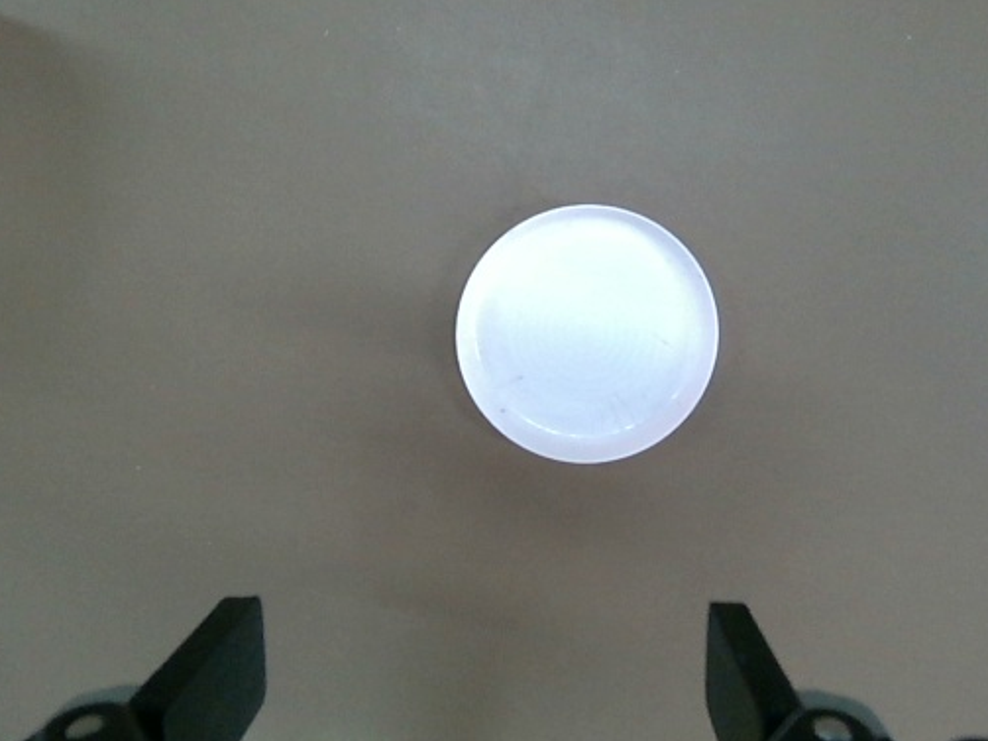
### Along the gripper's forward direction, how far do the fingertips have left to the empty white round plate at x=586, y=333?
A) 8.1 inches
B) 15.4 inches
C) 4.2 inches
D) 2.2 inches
B

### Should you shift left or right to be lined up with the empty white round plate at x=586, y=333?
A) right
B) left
A

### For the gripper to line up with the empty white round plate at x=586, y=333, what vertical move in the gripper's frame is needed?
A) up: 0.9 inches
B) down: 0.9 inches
A

